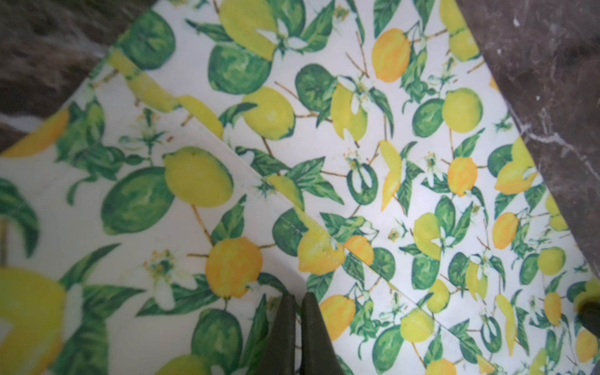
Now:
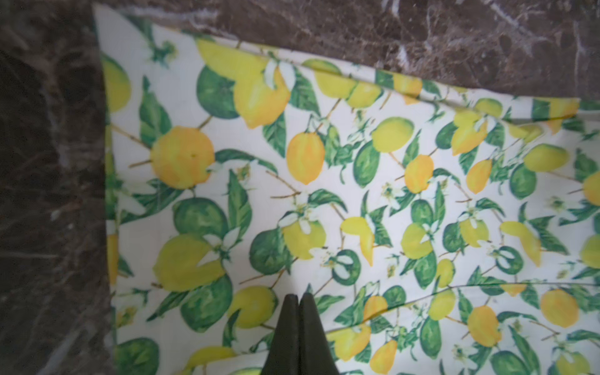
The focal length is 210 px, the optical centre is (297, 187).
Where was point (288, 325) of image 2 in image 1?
on the gripper
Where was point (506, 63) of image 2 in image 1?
[590, 211]
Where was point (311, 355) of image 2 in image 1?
on the gripper
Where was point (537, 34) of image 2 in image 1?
out of view
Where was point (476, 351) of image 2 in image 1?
out of view
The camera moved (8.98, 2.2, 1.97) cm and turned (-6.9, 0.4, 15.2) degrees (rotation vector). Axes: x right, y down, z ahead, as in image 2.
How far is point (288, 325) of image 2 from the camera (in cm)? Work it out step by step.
In image 1: it moves with the camera, so can't triangulate
Estimated depth ~ 7.5 cm
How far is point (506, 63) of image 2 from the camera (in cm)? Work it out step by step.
In image 1: (590, 211)
Lens distortion: small, but non-square pixels can throw off triangulation
Estimated depth ~ 17.3 cm
